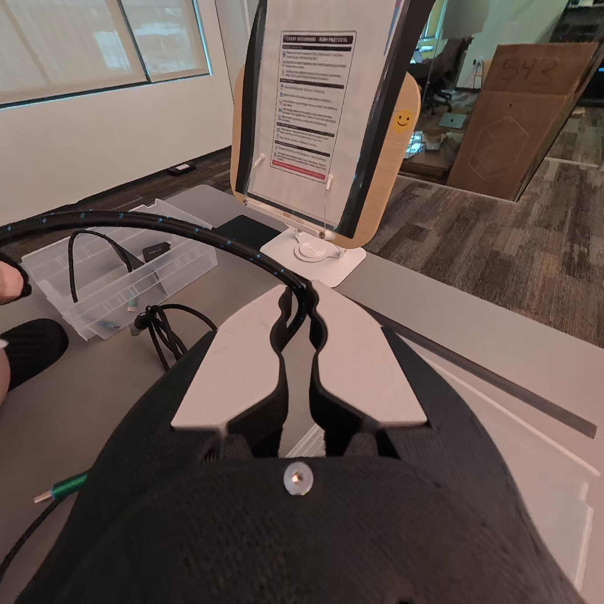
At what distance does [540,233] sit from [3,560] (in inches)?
106.59

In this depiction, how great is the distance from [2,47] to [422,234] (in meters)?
3.200

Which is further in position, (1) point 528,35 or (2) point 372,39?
(1) point 528,35

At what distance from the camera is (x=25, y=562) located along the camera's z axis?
0.273 meters

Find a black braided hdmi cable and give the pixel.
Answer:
(183, 225)

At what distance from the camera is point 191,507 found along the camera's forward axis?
46mm

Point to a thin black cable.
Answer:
(70, 264)

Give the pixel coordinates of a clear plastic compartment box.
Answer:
(183, 271)

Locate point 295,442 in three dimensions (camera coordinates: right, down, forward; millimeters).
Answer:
(-9, 191, 345)

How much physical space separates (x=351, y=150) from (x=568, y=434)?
493mm

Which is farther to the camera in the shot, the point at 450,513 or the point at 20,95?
the point at 20,95

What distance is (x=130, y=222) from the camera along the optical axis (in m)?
0.102

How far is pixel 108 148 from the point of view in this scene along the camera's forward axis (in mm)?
2350

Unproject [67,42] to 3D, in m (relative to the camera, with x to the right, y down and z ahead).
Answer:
(-1.798, -1.984, 1.941)

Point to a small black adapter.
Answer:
(156, 250)

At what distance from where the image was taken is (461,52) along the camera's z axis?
12.871 ft

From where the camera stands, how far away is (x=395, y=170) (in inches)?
13.81

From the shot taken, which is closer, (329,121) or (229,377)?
(229,377)

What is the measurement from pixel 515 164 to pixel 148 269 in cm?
270.6

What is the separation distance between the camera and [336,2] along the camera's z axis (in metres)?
0.317

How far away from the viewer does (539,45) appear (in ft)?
5.267
